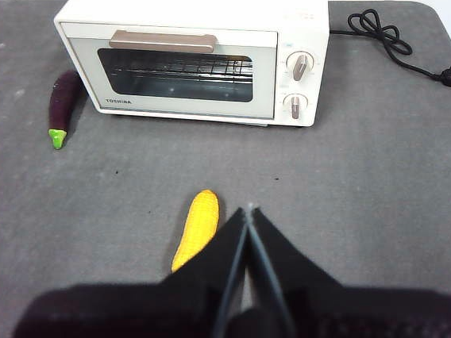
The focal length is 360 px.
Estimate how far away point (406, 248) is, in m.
0.477
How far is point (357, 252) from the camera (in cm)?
47.4
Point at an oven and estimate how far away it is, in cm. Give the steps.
Position in the image: (198, 43)
Edges: (63, 41), (327, 41)
Size in pixels = 327 - 63 = 264 px
Actual size ≈ 35.6 cm
Distance = focal length · actual size / size in pixels = 360 · 35.6 / 264 = 48.5 cm
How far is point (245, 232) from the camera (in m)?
0.109
